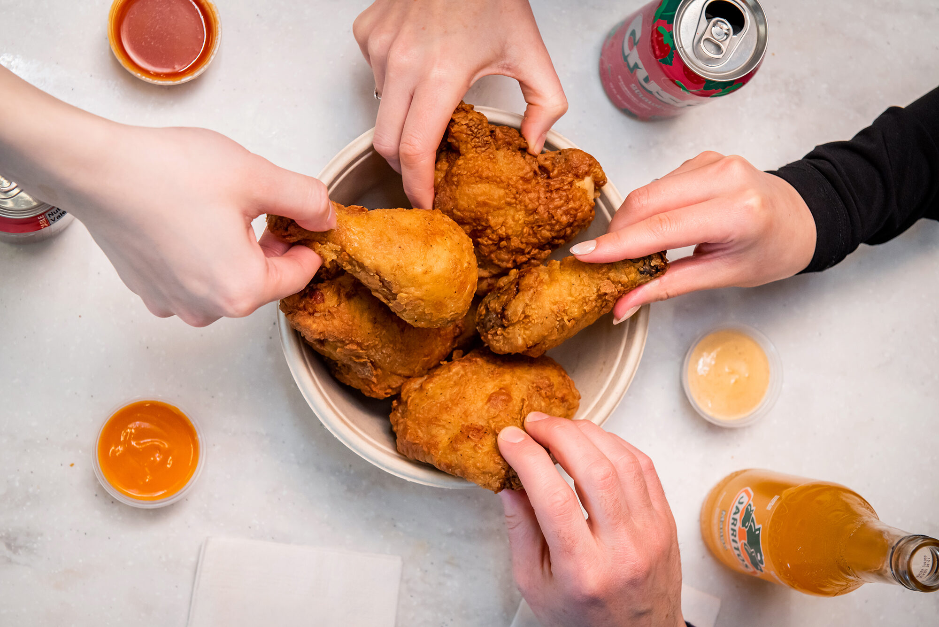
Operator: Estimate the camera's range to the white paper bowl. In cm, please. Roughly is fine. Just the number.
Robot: 47
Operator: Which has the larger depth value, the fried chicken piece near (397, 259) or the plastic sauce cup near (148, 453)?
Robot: plastic sauce cup
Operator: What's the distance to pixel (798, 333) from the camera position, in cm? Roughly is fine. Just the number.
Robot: 57
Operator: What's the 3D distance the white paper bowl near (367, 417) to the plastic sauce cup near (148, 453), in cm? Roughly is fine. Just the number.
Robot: 15
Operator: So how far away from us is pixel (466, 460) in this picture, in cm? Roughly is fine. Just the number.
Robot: 42
